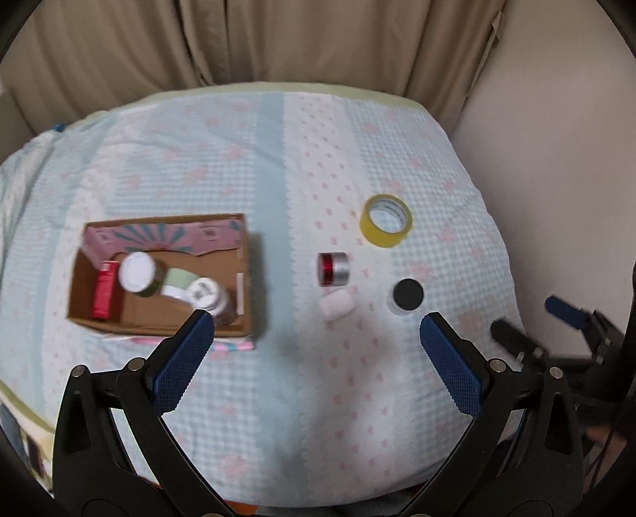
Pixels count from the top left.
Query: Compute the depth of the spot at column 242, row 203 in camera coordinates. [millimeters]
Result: 392 millimeters
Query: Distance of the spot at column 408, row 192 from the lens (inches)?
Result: 17.4 inches
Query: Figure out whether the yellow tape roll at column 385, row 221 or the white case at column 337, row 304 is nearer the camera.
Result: the white case
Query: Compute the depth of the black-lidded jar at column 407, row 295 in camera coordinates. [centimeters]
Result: 31.1 centimeters
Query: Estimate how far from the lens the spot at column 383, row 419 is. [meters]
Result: 0.254 meters
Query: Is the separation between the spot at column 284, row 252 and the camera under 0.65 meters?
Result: yes
